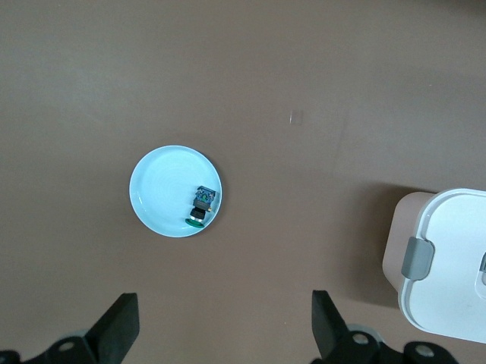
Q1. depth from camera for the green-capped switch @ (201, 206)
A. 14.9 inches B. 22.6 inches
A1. B

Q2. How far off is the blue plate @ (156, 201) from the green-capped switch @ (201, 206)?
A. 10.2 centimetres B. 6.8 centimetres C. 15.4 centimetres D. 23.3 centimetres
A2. A

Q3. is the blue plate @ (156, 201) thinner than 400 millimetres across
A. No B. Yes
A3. B

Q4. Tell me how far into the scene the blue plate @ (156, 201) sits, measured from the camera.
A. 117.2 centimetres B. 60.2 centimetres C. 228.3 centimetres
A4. B

